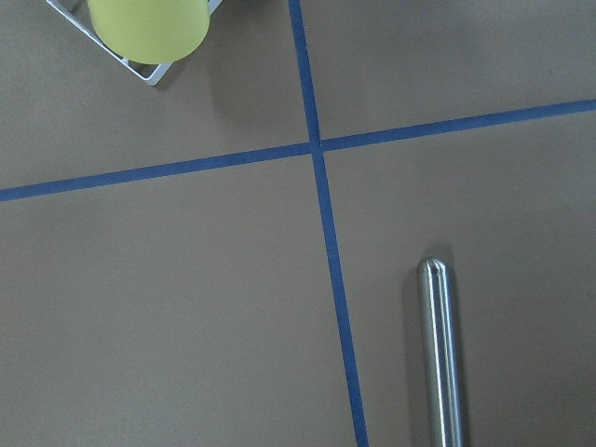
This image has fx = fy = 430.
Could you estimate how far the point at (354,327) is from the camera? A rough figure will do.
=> Maybe 36cm.
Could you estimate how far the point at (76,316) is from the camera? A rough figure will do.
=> Maybe 36cm.
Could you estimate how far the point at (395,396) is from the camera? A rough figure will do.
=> Maybe 36cm.
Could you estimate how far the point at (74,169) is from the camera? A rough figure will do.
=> Maybe 37cm.
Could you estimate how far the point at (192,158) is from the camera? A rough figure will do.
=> Maybe 36cm.
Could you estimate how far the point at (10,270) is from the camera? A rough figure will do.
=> Maybe 37cm.
